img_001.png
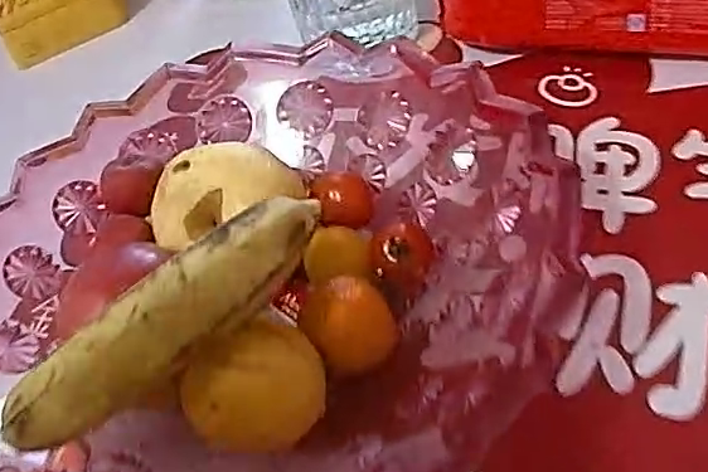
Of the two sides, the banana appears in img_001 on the left.
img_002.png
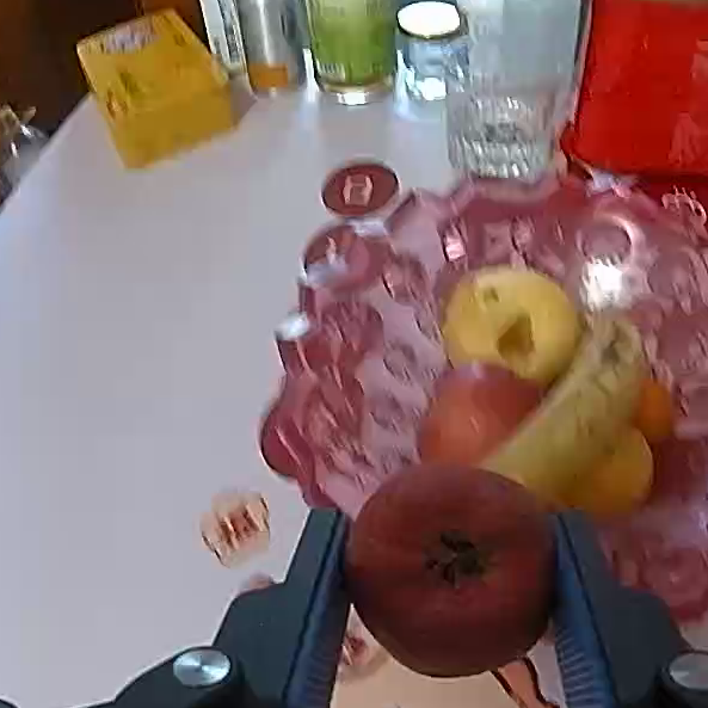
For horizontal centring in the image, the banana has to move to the left.
